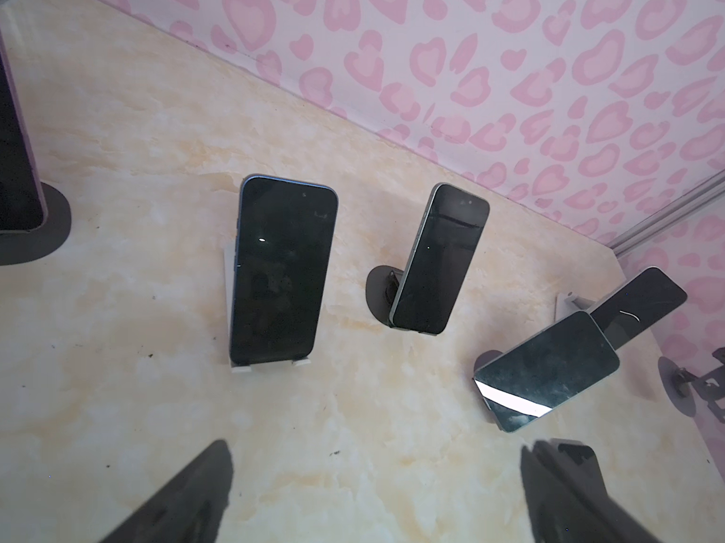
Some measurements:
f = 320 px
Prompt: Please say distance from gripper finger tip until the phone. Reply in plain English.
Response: The gap between the jaw tips and the phone is about 0.178 meters.

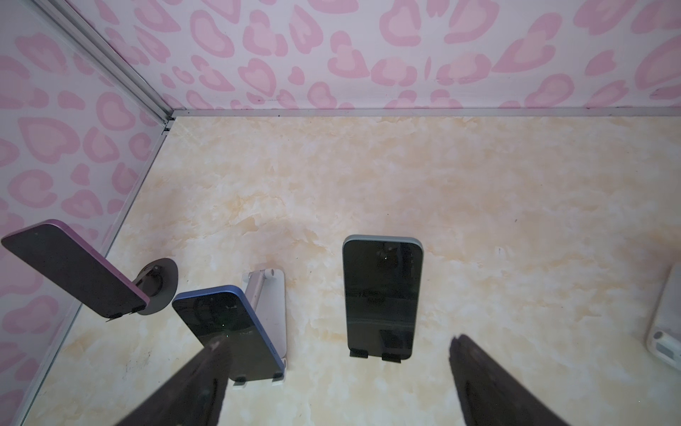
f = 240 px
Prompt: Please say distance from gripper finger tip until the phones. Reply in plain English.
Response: The gap between the jaw tips and the phones is about 0.146 meters.

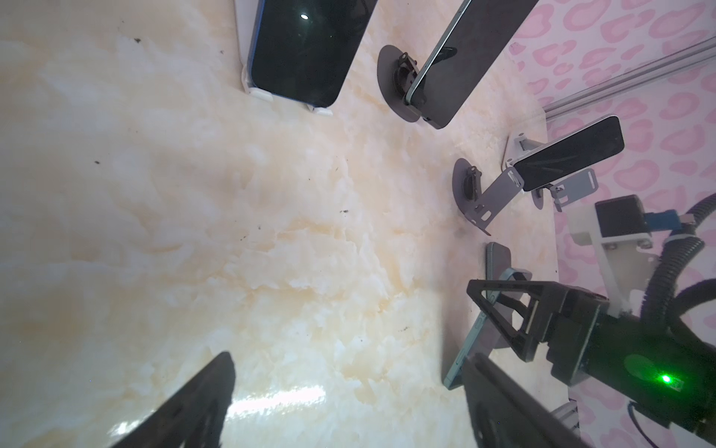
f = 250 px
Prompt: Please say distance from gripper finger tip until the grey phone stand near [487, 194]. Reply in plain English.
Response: The gap between the jaw tips and the grey phone stand near [487, 194] is about 0.302 meters.

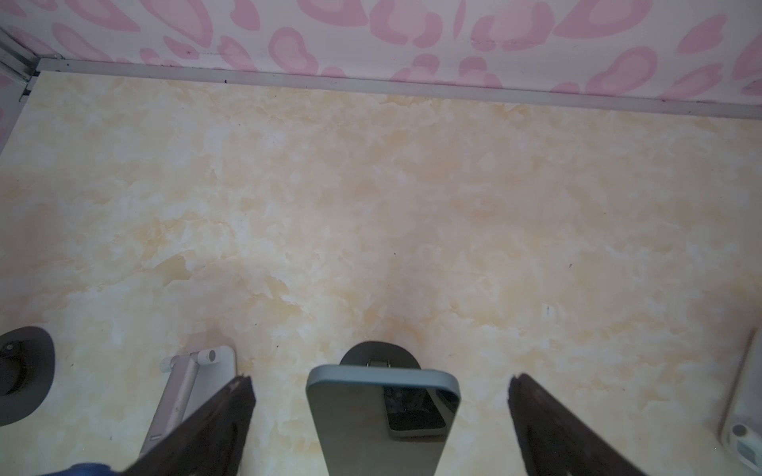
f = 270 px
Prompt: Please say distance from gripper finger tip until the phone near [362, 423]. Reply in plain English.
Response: The gap between the jaw tips and the phone near [362, 423] is about 0.055 meters.

